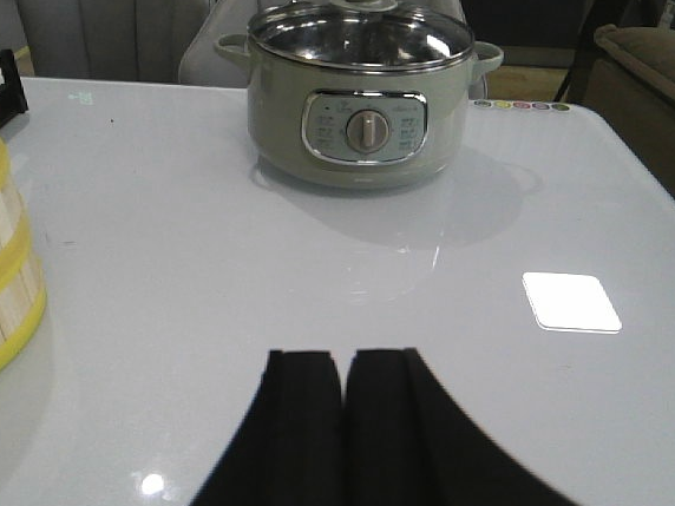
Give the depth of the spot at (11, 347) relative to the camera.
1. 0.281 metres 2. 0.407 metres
2
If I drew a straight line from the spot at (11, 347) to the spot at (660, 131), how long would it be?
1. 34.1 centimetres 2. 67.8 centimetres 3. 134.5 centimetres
3
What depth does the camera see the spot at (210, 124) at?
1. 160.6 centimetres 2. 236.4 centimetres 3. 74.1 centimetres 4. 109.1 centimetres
3
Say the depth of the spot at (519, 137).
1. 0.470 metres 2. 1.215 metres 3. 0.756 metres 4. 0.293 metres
3
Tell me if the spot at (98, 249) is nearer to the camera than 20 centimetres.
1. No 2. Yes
1
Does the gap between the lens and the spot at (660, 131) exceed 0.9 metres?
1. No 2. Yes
2
